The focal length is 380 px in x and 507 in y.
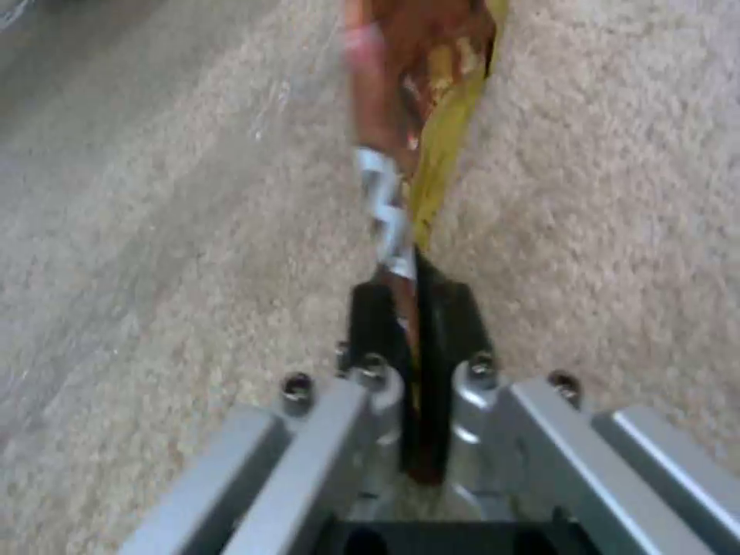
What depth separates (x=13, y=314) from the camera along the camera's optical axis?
0.534 ft

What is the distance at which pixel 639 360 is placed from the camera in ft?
0.307

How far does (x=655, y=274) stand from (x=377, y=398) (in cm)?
8.0

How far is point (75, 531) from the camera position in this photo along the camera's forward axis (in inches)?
4.47

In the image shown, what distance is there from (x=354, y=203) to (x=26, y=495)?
132mm

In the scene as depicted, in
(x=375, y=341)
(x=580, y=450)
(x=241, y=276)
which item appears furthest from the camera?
(x=241, y=276)

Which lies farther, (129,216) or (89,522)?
(129,216)

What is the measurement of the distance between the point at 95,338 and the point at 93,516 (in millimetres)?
53

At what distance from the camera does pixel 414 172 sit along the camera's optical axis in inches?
4.93

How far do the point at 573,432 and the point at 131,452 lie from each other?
12.7cm

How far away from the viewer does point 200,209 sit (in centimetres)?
15.9

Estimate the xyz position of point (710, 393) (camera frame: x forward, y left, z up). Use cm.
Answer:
(8.5, -7.8, -2.0)

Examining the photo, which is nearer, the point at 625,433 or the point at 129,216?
the point at 625,433

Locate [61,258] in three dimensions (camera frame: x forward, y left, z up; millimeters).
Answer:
(170, 142, 7)

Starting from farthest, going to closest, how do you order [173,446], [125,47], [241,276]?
[125,47], [241,276], [173,446]

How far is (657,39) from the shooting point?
0.132 m

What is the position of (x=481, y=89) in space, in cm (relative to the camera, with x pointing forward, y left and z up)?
(14.7, -4.3, 5.6)

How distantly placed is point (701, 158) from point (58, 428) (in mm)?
218

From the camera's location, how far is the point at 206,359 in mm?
127

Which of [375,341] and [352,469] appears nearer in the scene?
[352,469]

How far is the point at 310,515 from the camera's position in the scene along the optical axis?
0.058 m

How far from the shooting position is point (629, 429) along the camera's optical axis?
70 millimetres

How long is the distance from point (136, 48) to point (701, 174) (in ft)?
0.941
